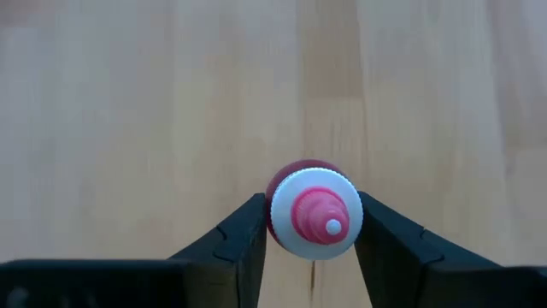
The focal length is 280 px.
How far does the small red food coloring bottle at column 301, row 171 lie from the point of view of this shot?
A: 12.3 cm B: 8.5 cm
Answer: B
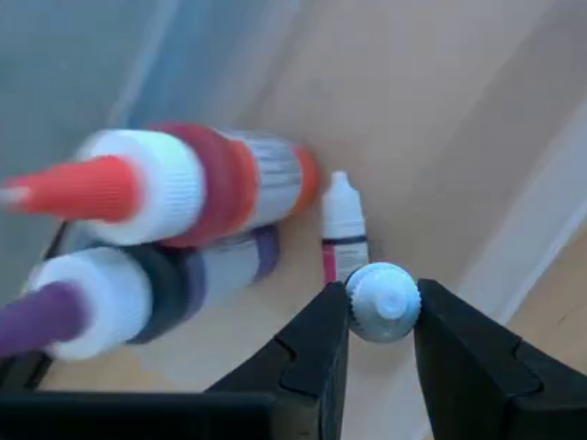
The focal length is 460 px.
How far does the tiny dropper bottle at column 381, row 301 lie from the point of view of this shot?
A: 5.0 cm B: 9.2 cm C: 16.9 cm
Answer: B
